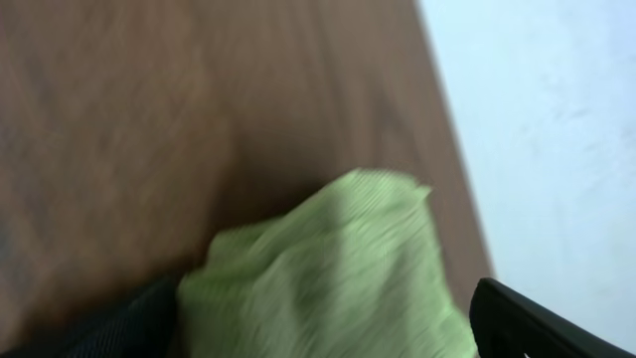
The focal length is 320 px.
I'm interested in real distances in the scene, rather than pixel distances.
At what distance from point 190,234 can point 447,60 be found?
0.845ft

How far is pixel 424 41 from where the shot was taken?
0.848 ft

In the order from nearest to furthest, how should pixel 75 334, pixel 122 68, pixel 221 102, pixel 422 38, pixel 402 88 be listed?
pixel 75 334 < pixel 122 68 < pixel 221 102 < pixel 402 88 < pixel 422 38

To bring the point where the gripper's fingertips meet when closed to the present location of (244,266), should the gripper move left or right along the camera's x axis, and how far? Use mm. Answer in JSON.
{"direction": "left", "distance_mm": 26}

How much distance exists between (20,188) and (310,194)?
10.5cm

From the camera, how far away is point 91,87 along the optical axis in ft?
0.332

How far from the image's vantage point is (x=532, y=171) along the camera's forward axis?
0.279 metres

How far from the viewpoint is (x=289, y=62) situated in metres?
0.158

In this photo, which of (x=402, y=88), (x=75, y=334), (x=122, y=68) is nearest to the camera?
(x=75, y=334)

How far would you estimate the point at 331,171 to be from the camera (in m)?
0.169

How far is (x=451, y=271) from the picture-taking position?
9.70 inches

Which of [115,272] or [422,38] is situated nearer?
[115,272]

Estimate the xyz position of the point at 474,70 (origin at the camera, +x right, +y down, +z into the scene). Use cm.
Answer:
(13.1, -9.4, 27.5)

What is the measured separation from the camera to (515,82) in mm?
264

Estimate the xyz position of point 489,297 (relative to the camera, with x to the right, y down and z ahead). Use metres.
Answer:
(0.044, 0.031, 0.084)

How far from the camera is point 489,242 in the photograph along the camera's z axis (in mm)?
303

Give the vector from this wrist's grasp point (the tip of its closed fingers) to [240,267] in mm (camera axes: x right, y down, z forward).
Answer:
(-28, -2, 20)

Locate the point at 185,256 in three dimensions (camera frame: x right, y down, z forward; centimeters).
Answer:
(-4.9, 2.7, 11.5)

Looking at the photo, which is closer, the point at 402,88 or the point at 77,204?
the point at 77,204

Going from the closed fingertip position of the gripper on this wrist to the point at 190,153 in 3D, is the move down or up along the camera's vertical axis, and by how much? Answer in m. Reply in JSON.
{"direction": "up", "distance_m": 0.043}

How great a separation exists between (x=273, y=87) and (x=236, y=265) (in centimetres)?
8.2

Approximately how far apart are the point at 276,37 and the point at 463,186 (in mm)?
205

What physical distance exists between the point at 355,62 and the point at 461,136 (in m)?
0.146

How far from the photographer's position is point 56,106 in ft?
0.311

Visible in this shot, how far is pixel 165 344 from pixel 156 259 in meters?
0.029

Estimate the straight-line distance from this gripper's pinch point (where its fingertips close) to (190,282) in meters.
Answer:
0.046

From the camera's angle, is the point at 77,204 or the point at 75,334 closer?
the point at 75,334
